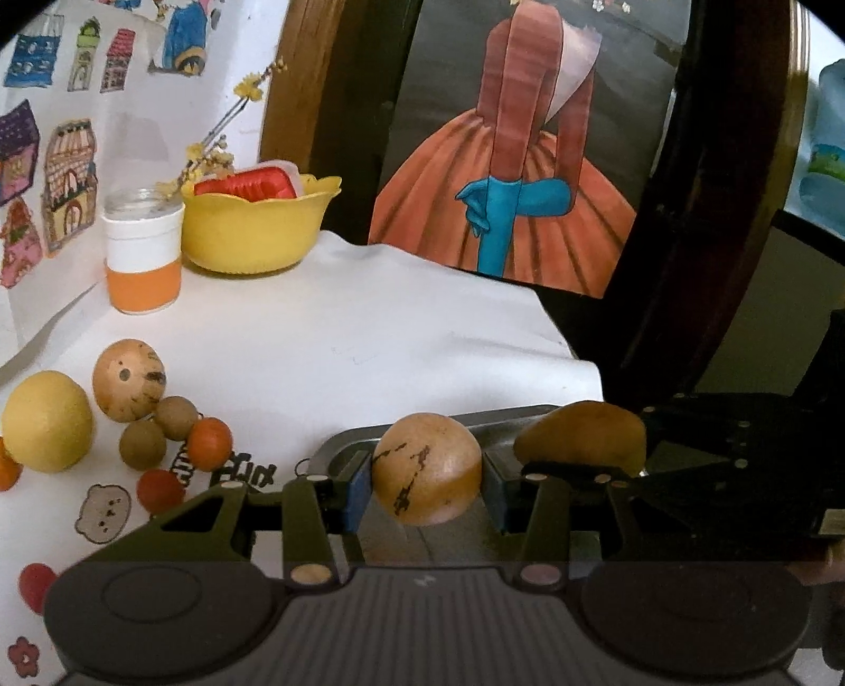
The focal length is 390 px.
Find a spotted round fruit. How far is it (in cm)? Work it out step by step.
Pixel: (426, 460)
Opposite edges: (426, 413), (426, 525)
Size in the image = 525 − 413 = 112 px
True size ≈ 4.4 cm
Distance = focal length × true size / size in the image = 390 × 4.4 / 112 = 15.3 cm
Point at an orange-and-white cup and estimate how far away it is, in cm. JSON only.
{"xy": [142, 220], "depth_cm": 24.9}
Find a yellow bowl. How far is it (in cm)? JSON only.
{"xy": [230, 234], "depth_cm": 33.6}
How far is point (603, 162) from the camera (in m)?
0.730
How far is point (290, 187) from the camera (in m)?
0.358
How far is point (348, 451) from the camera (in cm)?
21.7
